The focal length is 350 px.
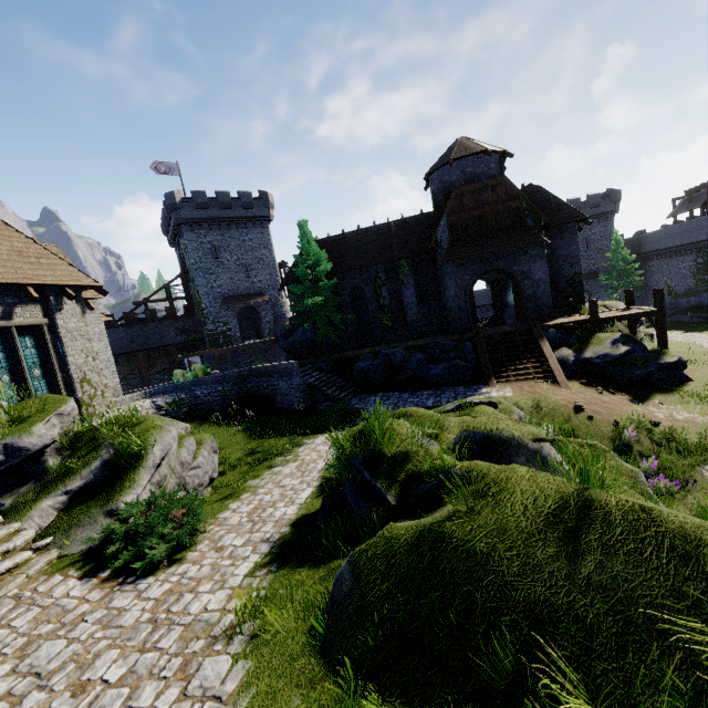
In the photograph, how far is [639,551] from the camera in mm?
3656

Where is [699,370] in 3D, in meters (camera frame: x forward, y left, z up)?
(19.28, -18.83, -0.87)

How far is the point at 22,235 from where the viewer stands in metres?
14.3

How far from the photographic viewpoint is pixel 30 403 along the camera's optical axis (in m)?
9.36

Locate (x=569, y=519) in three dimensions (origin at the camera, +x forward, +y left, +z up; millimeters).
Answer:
(4152, -2524, -1940)

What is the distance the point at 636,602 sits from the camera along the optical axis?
11.1 ft

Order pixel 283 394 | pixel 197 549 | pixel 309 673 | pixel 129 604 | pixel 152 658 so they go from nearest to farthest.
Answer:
pixel 309 673 → pixel 152 658 → pixel 129 604 → pixel 197 549 → pixel 283 394

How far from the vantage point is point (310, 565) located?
19.8ft

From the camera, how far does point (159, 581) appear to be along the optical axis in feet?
20.7

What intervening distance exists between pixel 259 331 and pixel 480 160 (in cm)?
2974

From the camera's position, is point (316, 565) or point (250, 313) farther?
point (250, 313)

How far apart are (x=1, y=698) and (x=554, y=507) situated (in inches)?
285

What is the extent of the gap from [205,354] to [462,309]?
26.6 metres

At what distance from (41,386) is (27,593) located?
394 inches

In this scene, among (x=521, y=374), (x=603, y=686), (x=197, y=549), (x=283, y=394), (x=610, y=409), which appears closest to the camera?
(x=603, y=686)

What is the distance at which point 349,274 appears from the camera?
2759 centimetres

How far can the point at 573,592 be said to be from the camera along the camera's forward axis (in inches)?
141

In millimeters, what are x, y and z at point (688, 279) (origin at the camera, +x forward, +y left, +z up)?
(43156, -40796, 9103)

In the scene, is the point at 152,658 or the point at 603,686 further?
the point at 152,658

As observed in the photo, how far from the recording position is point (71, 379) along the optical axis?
14211mm

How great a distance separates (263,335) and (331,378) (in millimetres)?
24513

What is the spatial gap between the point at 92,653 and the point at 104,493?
3972mm

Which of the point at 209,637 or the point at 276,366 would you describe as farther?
the point at 276,366
